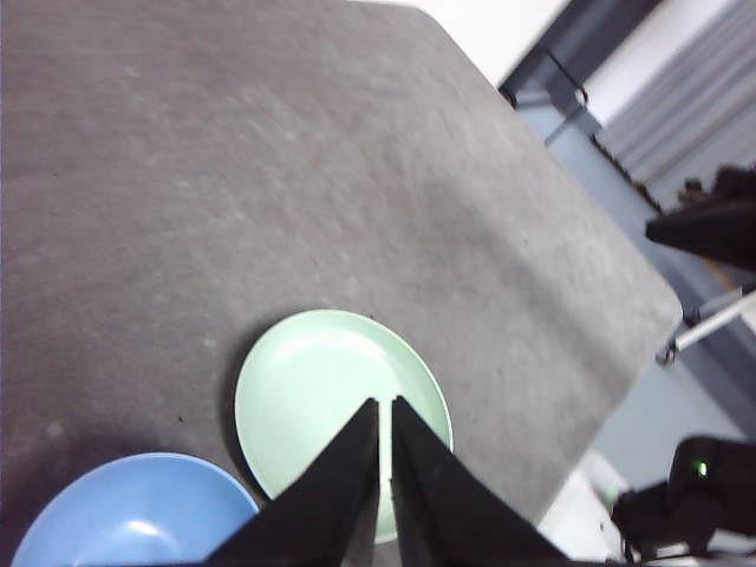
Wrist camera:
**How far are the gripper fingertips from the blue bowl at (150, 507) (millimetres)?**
295 mm

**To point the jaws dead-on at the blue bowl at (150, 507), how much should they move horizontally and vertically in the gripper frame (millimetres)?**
left 153 mm, down 186 mm

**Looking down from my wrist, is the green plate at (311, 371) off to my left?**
yes

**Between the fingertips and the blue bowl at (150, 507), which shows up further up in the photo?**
the fingertips

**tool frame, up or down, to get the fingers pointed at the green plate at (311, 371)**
down

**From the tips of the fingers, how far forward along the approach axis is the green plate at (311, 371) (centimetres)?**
31.1 cm

